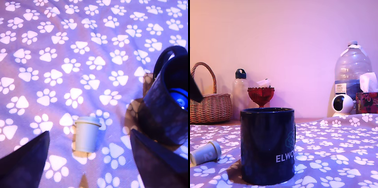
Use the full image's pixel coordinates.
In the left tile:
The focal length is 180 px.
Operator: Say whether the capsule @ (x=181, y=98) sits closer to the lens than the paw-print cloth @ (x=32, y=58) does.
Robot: Yes
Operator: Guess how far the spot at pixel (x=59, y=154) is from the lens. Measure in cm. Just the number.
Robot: 23.9
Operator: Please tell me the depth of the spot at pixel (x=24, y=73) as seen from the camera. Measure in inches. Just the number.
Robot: 11.7
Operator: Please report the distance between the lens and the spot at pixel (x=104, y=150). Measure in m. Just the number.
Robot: 0.246
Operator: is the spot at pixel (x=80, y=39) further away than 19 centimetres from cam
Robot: Yes
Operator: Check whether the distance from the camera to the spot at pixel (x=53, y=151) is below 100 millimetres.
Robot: No
